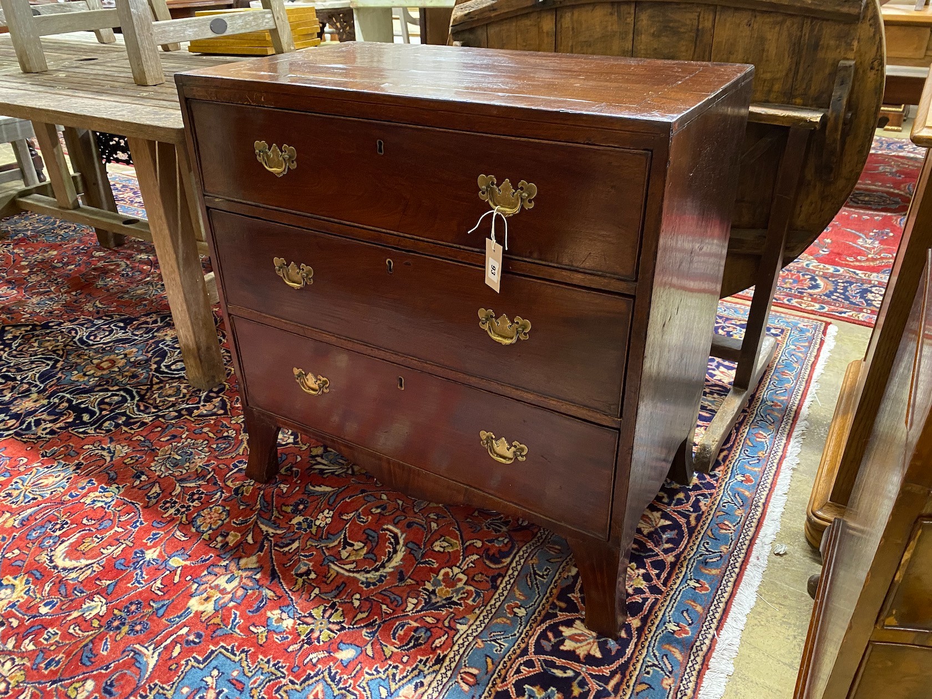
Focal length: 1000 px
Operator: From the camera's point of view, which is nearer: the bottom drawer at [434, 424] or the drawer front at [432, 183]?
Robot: The drawer front.
